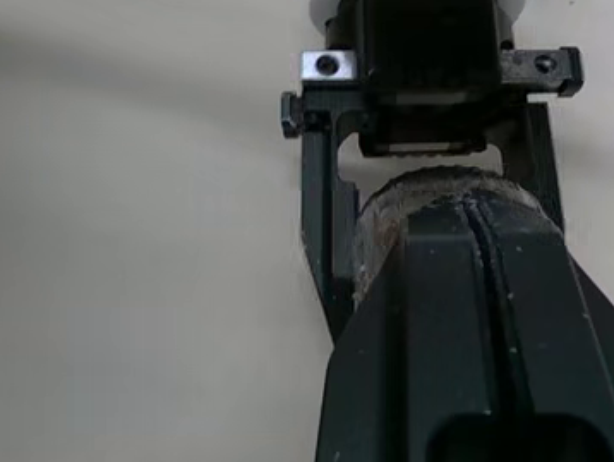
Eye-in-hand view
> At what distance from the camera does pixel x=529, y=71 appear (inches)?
6.4 in, roughly.
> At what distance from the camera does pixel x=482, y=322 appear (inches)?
2.5 in, roughly.
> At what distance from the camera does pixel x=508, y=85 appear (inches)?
6.4 in, roughly.
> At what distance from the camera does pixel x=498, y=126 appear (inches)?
7.1 in, roughly.
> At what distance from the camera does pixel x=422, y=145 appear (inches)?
7.5 in, roughly.
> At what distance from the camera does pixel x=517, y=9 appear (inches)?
7.2 in, roughly.
